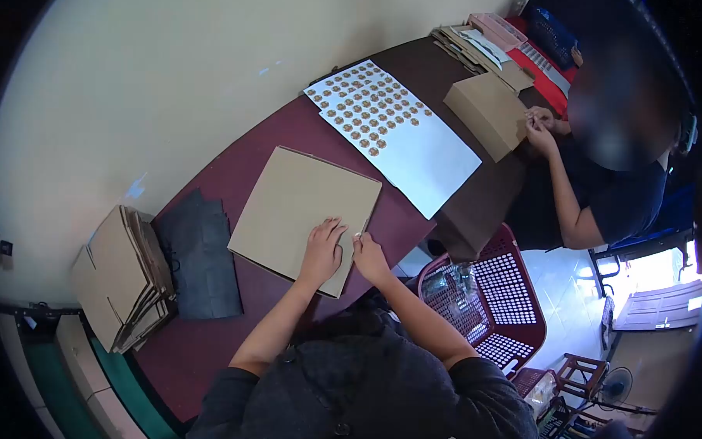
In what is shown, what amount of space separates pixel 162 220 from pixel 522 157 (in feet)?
4.301

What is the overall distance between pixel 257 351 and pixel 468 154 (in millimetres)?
804

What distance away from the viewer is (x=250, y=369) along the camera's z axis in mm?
289

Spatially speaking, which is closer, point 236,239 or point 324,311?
point 236,239

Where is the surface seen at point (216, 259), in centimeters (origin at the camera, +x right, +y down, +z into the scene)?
(-38.5, 11.4, 59.8)

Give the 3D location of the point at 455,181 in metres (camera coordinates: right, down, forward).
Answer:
(0.325, -0.117, 0.683)

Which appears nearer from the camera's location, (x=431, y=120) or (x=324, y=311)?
(x=324, y=311)

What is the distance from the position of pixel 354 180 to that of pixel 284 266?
41.2 cm

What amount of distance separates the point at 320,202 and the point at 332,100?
1.152ft

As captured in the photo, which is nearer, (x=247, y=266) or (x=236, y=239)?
(x=236, y=239)

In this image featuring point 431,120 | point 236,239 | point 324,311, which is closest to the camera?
point 236,239

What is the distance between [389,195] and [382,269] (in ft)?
0.972

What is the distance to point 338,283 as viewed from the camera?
21.28 inches

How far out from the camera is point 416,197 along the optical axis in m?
0.655

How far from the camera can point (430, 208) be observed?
0.653 m

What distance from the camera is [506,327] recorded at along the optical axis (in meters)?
0.815

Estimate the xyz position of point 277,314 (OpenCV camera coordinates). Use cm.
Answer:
(-14.0, 18.3, 41.5)

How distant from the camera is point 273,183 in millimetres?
698

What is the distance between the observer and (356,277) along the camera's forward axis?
0.635m

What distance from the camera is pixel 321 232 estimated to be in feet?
1.754

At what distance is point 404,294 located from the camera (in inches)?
17.43

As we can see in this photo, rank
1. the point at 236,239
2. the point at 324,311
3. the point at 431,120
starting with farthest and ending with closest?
the point at 431,120, the point at 324,311, the point at 236,239

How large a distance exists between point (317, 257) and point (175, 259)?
1.548 ft
